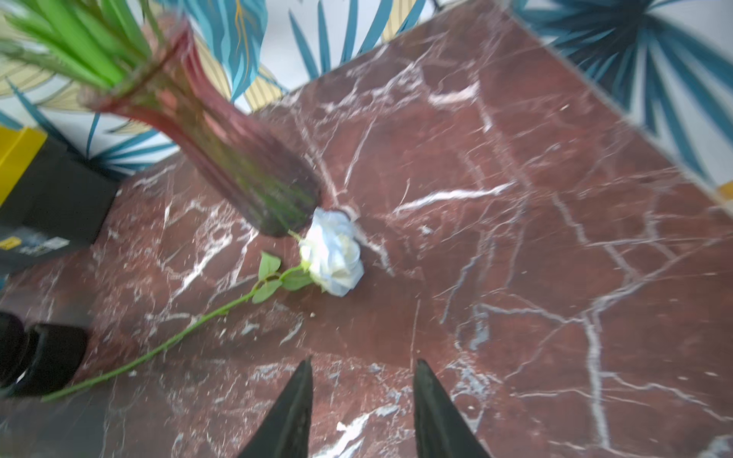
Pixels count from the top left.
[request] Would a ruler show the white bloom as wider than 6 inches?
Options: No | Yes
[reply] No
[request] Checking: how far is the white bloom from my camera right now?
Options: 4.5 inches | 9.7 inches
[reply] 9.7 inches
